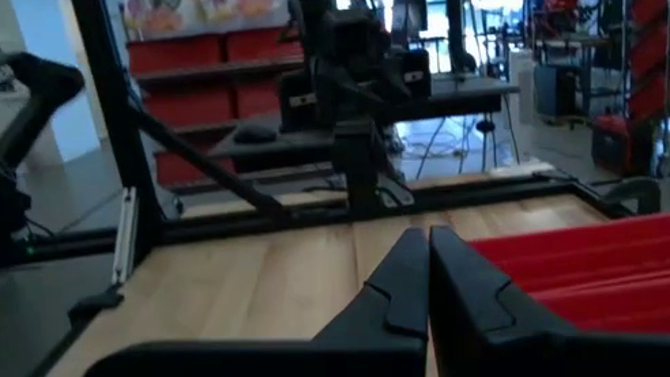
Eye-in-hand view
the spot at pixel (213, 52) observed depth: 2.49 m
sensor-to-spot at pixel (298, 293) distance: 0.56 m
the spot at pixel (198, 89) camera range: 2.58 m
